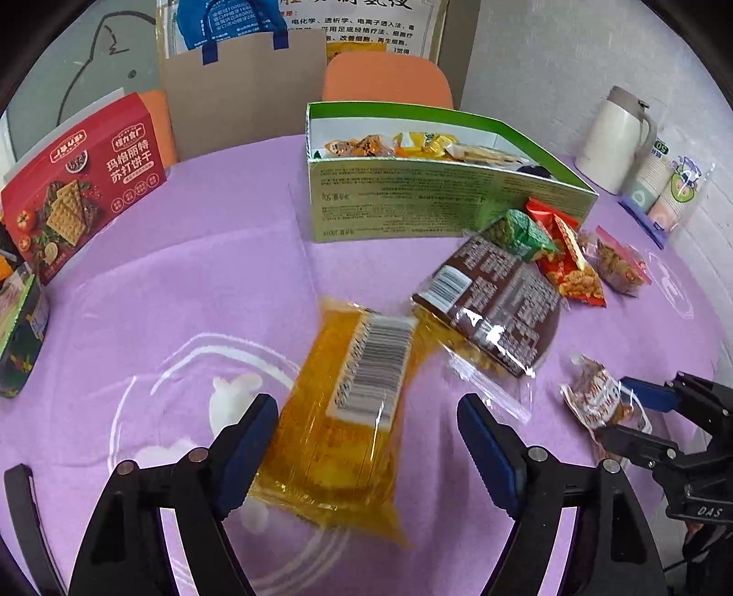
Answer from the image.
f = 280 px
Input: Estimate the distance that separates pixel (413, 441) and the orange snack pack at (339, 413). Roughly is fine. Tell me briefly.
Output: Just about 42 mm.
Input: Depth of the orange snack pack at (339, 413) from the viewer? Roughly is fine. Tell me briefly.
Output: About 107 mm.
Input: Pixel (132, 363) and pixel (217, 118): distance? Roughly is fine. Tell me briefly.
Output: Around 658 mm.
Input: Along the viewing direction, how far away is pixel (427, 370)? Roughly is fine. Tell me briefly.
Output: Its depth is about 145 mm.
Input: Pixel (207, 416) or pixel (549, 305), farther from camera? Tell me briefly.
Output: It's pixel (549, 305).
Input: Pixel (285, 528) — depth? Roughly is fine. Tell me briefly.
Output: 95 mm, roughly.
